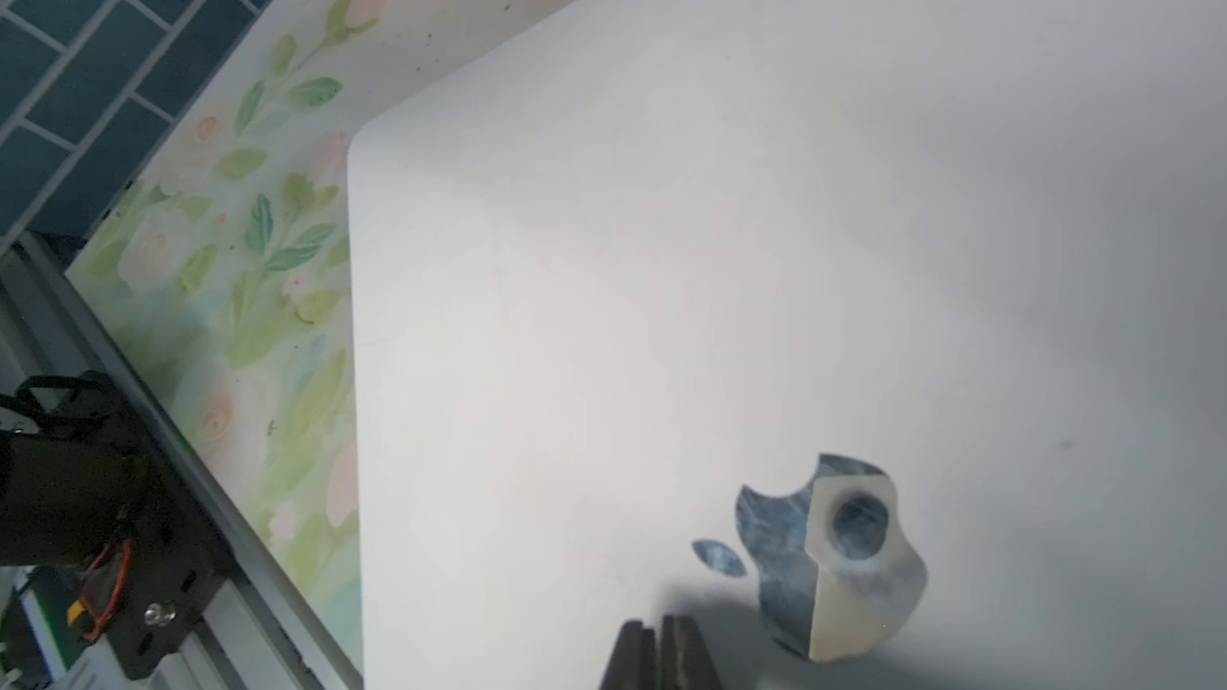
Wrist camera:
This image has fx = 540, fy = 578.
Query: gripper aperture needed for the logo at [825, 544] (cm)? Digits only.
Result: 2.7
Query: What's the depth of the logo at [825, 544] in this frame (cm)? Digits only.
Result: 9.7
